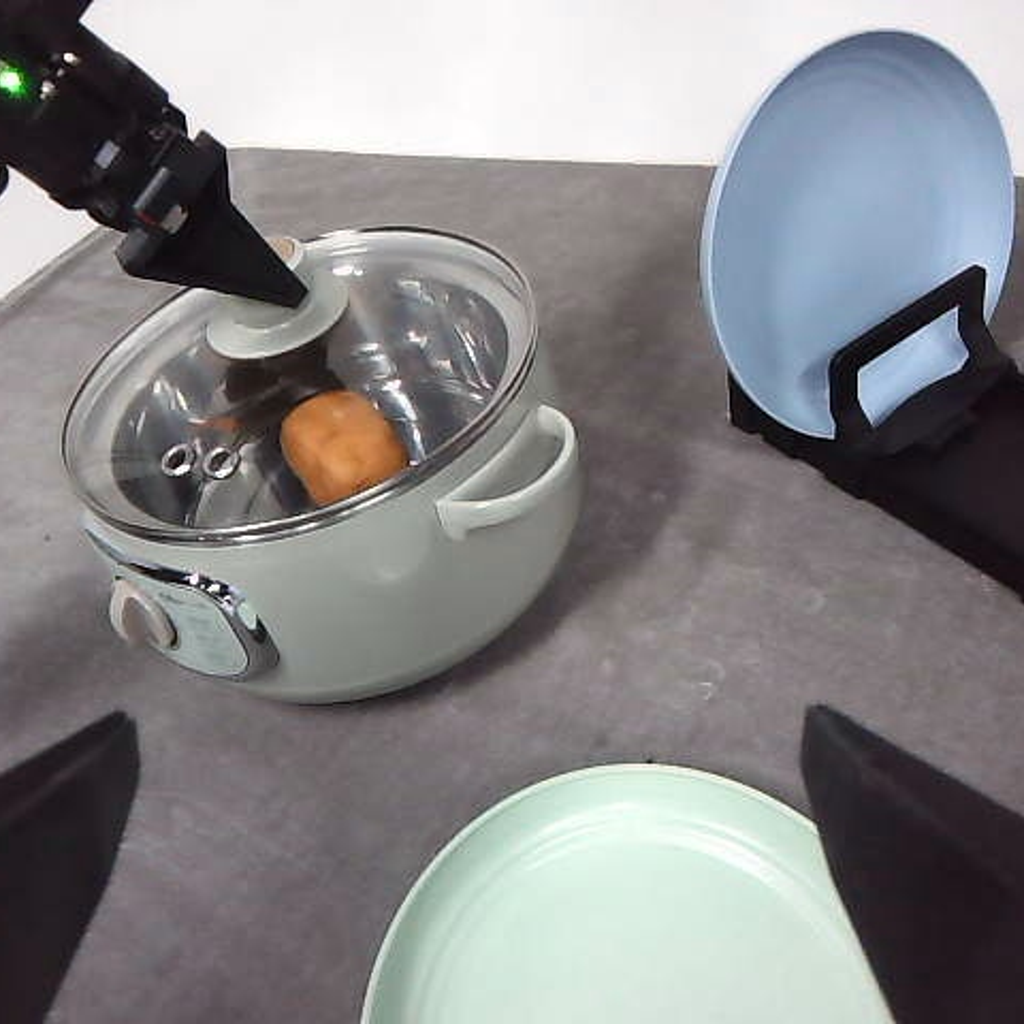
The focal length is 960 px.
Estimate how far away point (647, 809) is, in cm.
40.0
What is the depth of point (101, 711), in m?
0.529
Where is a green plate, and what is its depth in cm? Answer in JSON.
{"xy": [624, 907], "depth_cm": 38.0}
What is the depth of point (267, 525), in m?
0.396
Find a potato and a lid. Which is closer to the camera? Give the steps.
Potato: pixel (342, 446), depth ≈ 48.6 cm
Lid: pixel (348, 374), depth ≈ 55.6 cm
Compare the depths: 48.6 < 55.6
Closer: potato
